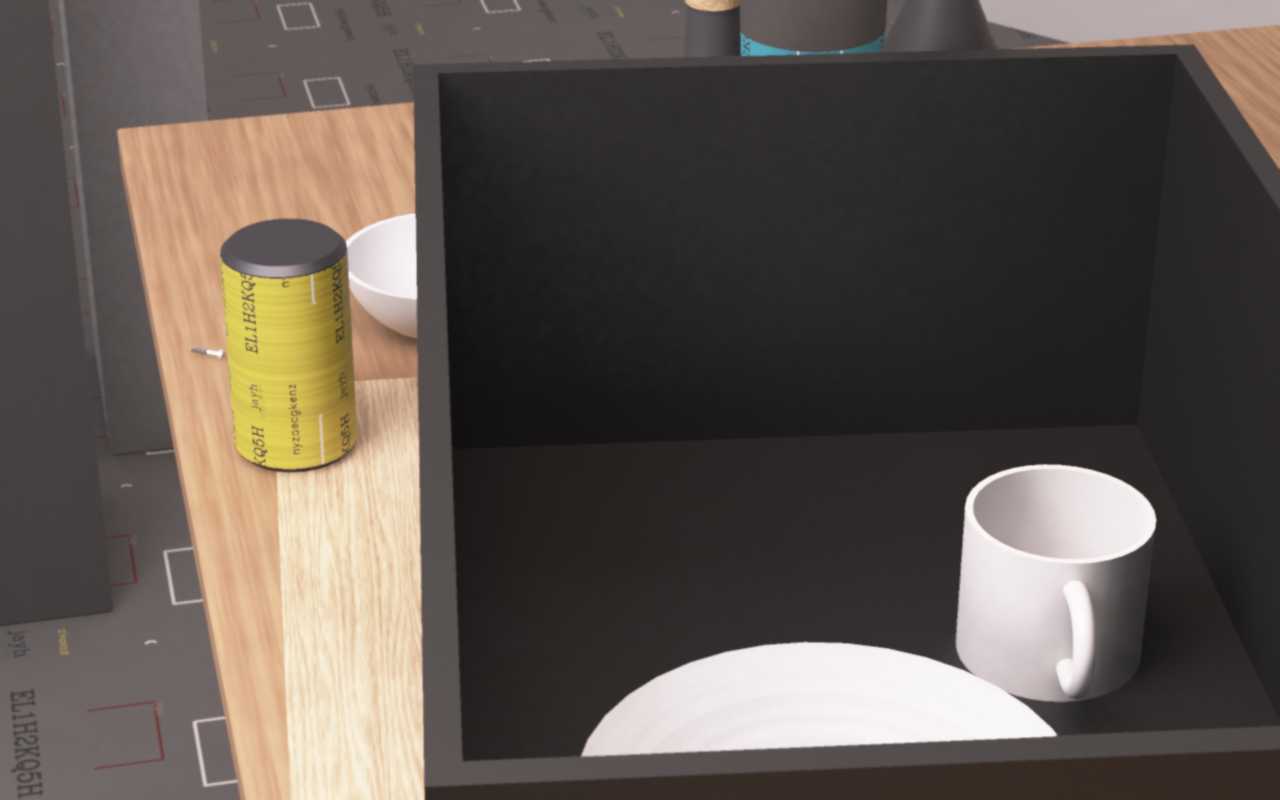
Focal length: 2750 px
How far apart, point to point, are the can seen at 289,344 and point 729,593?
about 0.27 m
How far apart, point to point, are the mug seen at 1053,602 and point 1103,173?
about 0.28 m
How far apart, point to point, are point 474,415 and point 242,169?
about 0.41 m
How far apart, point to point, are point 533,647 and point 122,560?
about 1.69 m
What depth would a depth sensor at the camera report for the can seen at 289,344?
about 1.42 m
Depth-wise, how much farther is point 474,415 than the mug seen at 1053,602?
about 0.22 m
How far away does point 122,560 sit from the point where this was shot?
about 2.92 m
camera to point 533,647 distance pls
about 1.31 m
